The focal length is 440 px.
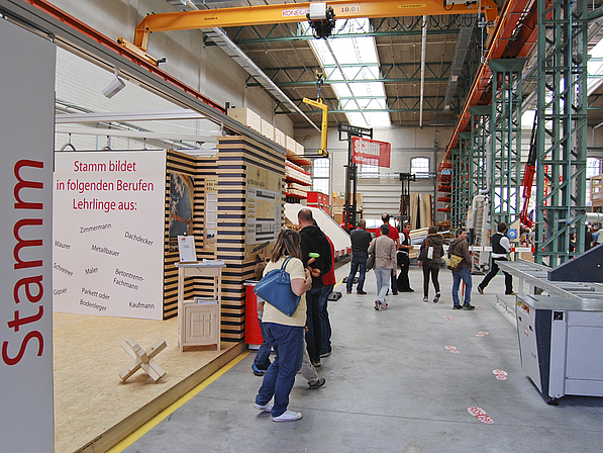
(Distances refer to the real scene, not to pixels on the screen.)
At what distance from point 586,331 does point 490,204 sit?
9.69m

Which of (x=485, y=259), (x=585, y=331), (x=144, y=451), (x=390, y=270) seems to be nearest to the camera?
(x=144, y=451)

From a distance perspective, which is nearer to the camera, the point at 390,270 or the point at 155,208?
the point at 155,208

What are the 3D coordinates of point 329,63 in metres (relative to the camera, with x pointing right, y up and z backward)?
(1.23, 7.07, -19.02)

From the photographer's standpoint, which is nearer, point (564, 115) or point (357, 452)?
point (357, 452)

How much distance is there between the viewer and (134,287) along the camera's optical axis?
6.77 meters

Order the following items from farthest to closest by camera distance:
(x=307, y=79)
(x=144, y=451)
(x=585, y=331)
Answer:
(x=307, y=79)
(x=585, y=331)
(x=144, y=451)

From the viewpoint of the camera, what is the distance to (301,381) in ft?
15.1

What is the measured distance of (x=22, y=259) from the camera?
214 cm

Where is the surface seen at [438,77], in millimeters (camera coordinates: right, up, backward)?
(6333, 6867, -20184)

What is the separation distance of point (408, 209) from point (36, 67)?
80.3 ft

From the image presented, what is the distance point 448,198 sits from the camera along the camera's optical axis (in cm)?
2554

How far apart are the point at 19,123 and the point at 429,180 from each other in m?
27.3

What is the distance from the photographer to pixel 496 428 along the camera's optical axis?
354 centimetres

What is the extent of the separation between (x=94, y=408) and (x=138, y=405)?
341mm

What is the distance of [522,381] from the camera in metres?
4.63

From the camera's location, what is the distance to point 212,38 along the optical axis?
47.2 ft

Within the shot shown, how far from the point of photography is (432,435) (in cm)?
341

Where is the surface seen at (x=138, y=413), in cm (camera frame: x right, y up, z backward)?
(-129, -147, -349)

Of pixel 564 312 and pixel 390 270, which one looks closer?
pixel 564 312

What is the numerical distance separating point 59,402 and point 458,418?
3.31 m

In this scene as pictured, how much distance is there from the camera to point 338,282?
40.6 ft

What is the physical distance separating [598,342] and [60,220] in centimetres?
721
